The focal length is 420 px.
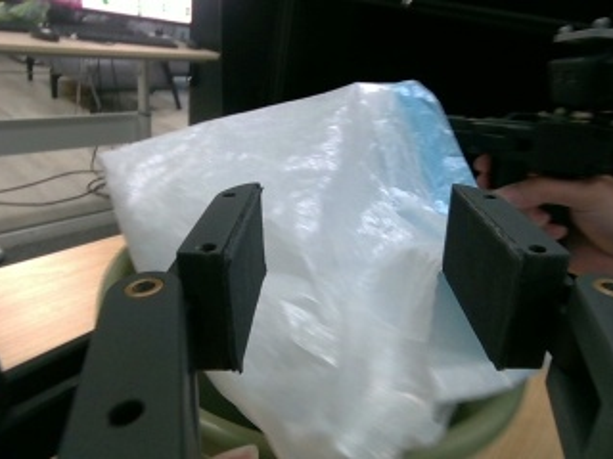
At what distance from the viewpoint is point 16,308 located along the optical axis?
1.485 feet

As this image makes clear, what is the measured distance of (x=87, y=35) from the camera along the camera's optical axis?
1.524 meters

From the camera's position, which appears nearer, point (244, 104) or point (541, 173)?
point (541, 173)

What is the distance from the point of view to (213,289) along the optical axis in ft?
0.260

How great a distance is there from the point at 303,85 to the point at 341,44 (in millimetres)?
209

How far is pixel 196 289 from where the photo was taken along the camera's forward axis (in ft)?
0.263

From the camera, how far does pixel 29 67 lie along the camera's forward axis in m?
3.842

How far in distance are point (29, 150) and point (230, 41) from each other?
926 millimetres

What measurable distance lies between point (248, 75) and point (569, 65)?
164.7 centimetres

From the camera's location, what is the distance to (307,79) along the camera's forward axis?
1.632 m

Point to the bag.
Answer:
(357, 192)

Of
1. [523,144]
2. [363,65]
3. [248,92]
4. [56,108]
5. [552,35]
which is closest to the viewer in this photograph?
[523,144]

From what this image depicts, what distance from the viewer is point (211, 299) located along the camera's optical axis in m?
0.080

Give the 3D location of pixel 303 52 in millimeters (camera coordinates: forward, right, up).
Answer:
(1574, -9, 672)

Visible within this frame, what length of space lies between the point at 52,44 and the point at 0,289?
3.858 feet

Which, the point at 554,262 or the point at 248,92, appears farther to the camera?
the point at 248,92

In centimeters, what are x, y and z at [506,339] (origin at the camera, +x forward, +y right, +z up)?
(8.2, 4.1, -2.2)

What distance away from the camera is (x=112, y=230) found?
1.838 metres
